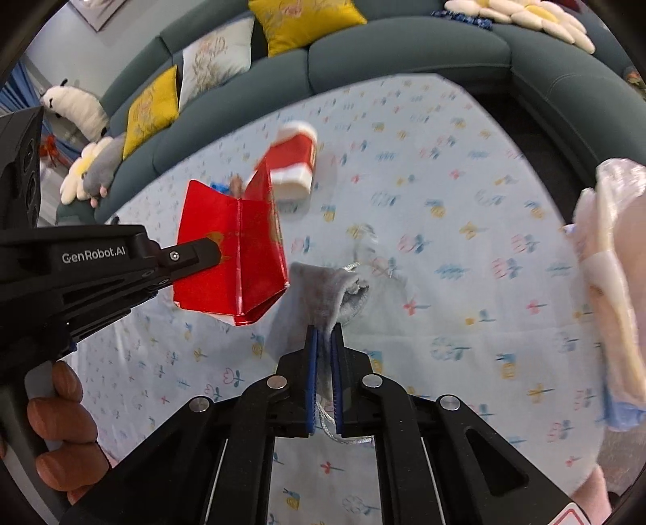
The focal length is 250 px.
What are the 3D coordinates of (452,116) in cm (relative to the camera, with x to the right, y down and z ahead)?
(15.5, -18.7, 23.0)

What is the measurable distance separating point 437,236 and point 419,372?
104 millimetres

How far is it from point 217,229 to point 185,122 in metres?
0.959

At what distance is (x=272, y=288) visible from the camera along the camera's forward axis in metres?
0.120

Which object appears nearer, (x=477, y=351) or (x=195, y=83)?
(x=477, y=351)

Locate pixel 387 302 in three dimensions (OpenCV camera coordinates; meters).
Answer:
(0.046, 0.023, 0.178)

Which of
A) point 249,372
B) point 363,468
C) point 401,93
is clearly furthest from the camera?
point 401,93

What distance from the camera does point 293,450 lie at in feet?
0.505

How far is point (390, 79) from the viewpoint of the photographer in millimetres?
306

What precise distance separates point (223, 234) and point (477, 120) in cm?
29.8

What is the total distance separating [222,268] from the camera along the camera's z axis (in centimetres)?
14.1

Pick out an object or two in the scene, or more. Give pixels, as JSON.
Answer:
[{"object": "bag", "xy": [614, 283]}, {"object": "grey drawstring pouch", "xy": [323, 291]}]

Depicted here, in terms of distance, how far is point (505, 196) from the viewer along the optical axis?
0.173 metres

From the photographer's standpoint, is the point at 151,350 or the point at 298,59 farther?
the point at 298,59

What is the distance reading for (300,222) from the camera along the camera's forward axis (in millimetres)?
239

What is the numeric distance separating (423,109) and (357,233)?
0.201 meters

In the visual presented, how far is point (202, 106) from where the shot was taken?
0.737 metres

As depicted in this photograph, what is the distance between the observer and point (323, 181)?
9.93 inches
